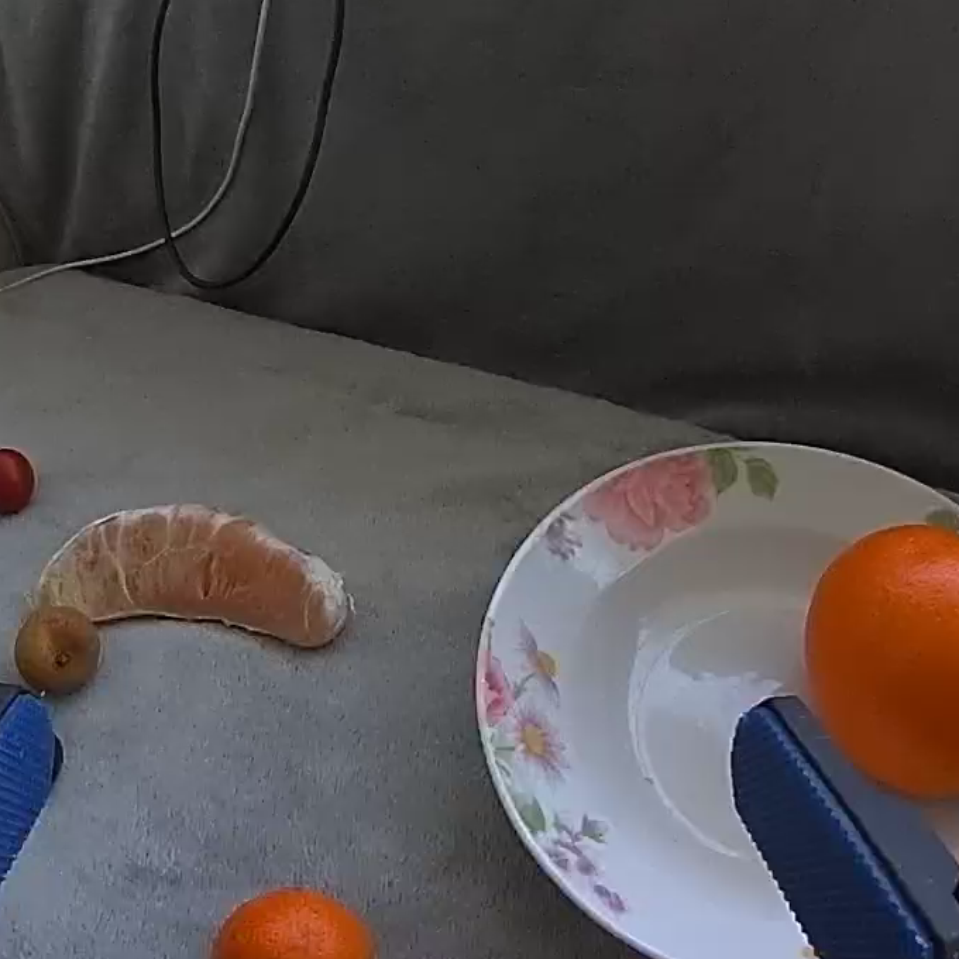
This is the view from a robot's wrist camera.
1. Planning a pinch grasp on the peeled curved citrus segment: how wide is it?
About 3.7cm.
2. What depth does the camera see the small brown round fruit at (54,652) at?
25.0cm from the camera.
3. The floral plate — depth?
24.8cm or so.
